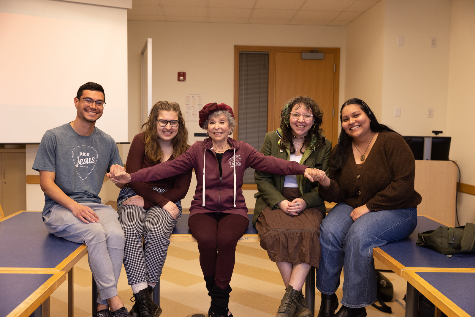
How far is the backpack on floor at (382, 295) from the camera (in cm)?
248.0
